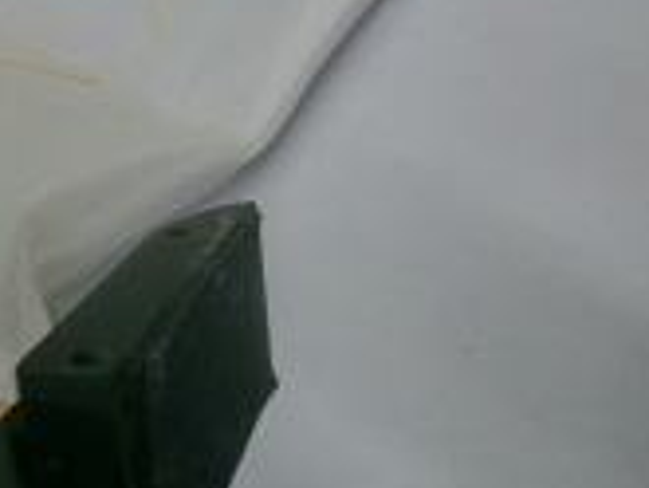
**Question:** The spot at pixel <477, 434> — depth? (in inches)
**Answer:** approximately 5.2 inches

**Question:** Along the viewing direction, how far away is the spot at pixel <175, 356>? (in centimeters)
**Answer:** approximately 7.6 centimeters

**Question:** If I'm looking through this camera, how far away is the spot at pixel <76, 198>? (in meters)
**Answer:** approximately 0.176 meters

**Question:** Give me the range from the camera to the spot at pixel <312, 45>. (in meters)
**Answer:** approximately 0.182 meters

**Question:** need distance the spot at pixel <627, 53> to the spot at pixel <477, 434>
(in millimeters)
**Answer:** approximately 77 millimeters

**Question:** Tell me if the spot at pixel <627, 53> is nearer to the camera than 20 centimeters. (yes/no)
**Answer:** yes

